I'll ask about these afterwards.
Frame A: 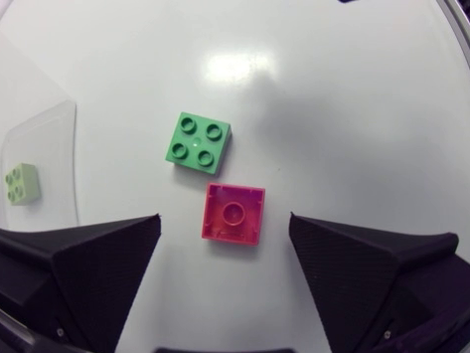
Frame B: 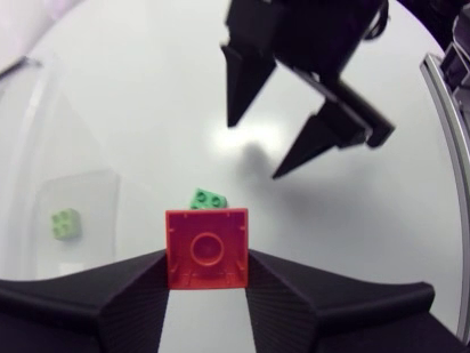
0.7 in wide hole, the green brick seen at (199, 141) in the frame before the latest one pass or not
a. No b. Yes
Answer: a.
